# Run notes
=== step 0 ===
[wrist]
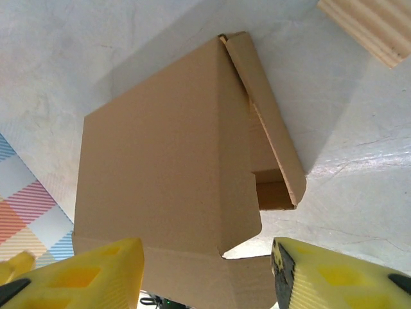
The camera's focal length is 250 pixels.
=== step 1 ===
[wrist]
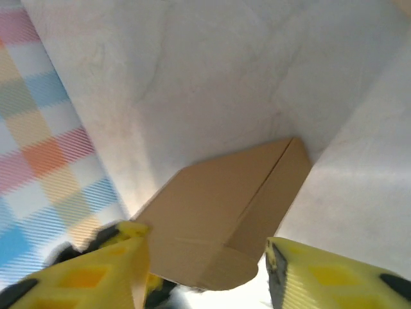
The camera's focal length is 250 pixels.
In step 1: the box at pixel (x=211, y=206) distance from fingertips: 0.152 m
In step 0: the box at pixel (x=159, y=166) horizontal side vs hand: left
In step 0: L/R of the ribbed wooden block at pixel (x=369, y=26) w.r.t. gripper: right
